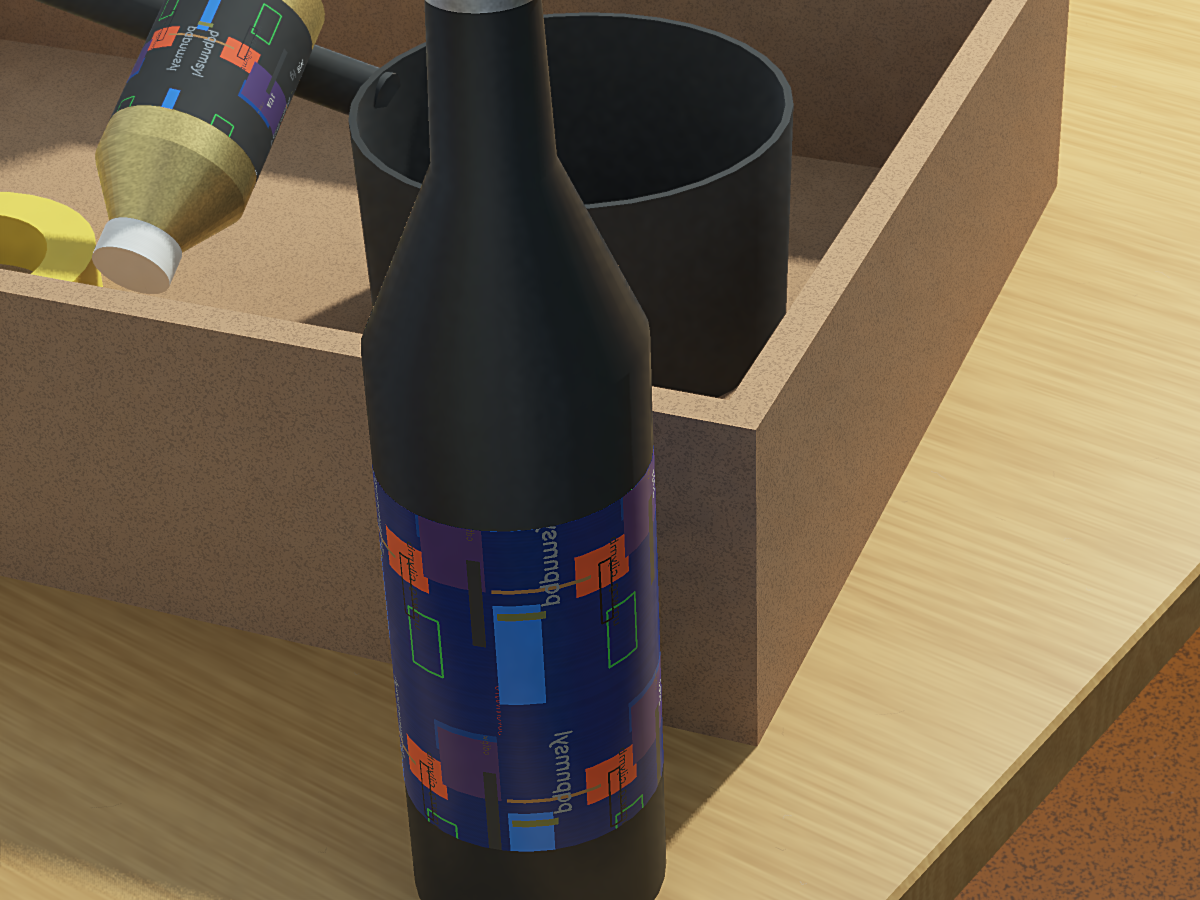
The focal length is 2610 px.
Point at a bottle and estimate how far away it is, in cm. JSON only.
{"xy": [196, 129], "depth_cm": 95.2}
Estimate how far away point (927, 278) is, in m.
0.936
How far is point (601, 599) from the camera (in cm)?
69.5
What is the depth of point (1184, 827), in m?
2.091
